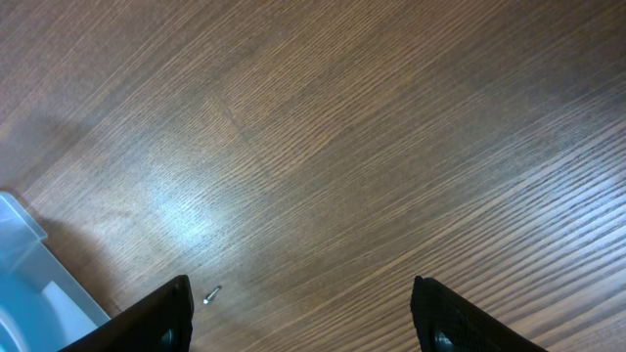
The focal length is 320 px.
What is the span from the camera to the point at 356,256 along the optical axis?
0.29m

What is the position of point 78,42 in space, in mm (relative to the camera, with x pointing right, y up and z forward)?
(-219, 125, 297)

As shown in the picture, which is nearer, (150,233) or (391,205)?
(391,205)

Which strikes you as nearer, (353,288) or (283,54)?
(283,54)

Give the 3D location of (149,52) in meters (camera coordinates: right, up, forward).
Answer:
(-0.147, 0.112, 0.288)

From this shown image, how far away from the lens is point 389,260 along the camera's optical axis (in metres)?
0.29

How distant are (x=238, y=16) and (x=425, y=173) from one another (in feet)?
0.69

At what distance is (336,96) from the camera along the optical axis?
0.884 feet

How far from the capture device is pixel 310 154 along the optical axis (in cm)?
28.2

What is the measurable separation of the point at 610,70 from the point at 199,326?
1.400 feet

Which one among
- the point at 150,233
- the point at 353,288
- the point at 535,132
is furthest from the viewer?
the point at 150,233

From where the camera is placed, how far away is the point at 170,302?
0.08m

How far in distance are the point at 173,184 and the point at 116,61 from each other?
0.413 feet

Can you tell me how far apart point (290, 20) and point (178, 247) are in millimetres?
240

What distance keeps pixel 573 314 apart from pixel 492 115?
0.19 m

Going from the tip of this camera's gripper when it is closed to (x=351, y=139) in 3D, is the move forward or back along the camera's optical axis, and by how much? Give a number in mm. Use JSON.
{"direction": "forward", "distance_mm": 179}

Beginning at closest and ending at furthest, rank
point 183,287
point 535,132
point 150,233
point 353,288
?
point 183,287
point 535,132
point 353,288
point 150,233

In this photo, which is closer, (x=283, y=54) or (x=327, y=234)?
(x=283, y=54)

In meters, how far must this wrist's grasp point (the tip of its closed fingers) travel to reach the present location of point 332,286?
0.22

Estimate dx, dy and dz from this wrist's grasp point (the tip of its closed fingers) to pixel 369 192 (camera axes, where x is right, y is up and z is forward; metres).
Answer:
(0.052, 0.020, 0.185)

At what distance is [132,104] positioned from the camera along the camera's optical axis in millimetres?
299

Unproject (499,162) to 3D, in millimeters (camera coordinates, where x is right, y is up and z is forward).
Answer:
(155, 10, 259)

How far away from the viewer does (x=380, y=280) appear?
0.29 meters

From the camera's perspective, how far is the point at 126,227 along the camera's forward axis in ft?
1.06

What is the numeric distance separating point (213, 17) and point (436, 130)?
214mm

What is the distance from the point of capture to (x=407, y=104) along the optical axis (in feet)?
0.86

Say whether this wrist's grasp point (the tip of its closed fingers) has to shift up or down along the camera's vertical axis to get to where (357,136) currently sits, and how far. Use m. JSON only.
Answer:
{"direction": "up", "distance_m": 0.068}
